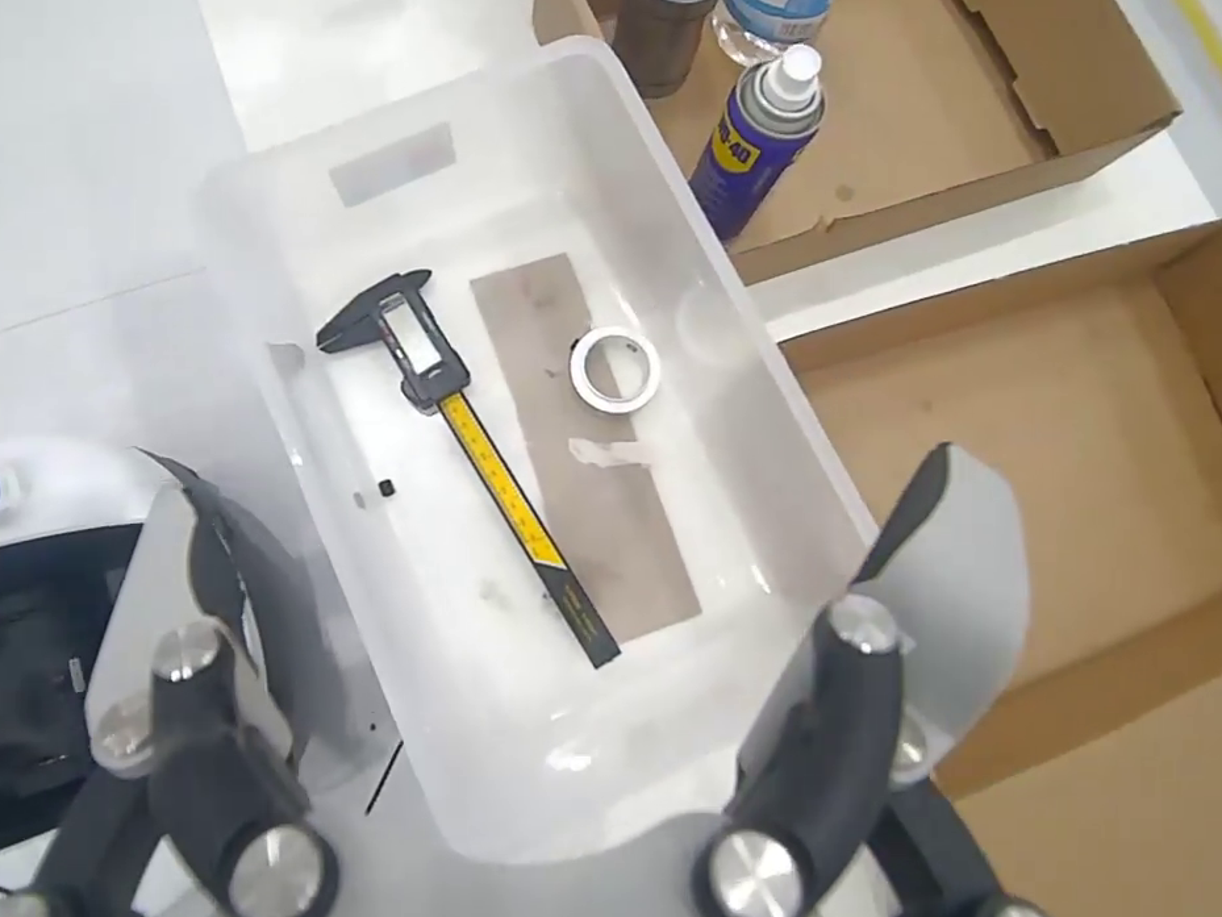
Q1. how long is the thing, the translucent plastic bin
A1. 29.2 centimetres.

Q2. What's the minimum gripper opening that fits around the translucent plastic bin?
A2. 19.7 centimetres.

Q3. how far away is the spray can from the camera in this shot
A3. 27.6 centimetres.

